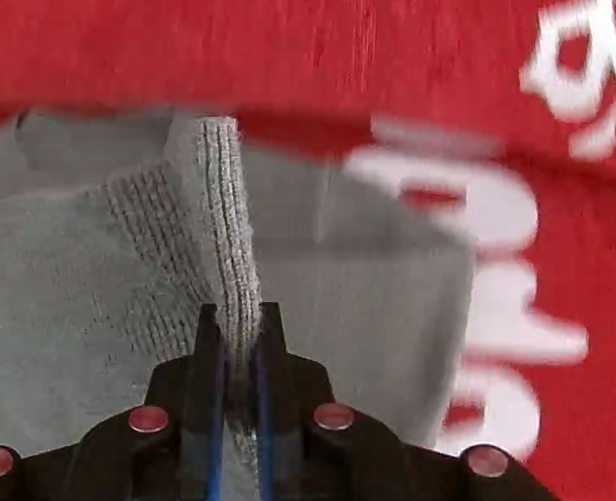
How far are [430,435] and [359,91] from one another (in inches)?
7.94

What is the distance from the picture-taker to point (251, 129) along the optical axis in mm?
340

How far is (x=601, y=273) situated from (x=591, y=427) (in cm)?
10.6

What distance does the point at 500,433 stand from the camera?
0.892ft

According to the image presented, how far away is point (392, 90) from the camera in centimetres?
28.3

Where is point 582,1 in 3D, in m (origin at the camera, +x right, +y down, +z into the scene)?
(0.144, -0.118, 0.203)

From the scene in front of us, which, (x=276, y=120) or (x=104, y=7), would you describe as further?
(x=276, y=120)

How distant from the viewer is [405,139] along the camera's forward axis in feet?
1.14

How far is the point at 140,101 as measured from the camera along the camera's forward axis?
1.086 feet

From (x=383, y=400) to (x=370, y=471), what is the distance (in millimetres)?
199

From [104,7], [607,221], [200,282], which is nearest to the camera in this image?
[200,282]

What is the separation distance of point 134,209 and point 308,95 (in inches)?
7.37

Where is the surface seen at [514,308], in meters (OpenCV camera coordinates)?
(0.131, 0.039, 0.299)

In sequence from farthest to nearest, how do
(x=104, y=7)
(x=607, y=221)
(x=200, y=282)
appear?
1. (x=607, y=221)
2. (x=104, y=7)
3. (x=200, y=282)

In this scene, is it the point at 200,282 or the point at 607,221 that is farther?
the point at 607,221

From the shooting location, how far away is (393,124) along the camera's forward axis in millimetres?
352

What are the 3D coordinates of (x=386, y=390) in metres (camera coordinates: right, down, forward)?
(0.044, 0.077, 0.269)

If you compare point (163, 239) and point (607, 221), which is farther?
point (607, 221)

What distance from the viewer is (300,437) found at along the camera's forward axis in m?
0.09

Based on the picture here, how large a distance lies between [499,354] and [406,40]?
192mm

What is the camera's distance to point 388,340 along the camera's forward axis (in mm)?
280

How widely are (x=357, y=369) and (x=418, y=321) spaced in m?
0.04

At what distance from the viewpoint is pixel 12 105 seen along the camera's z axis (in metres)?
0.34
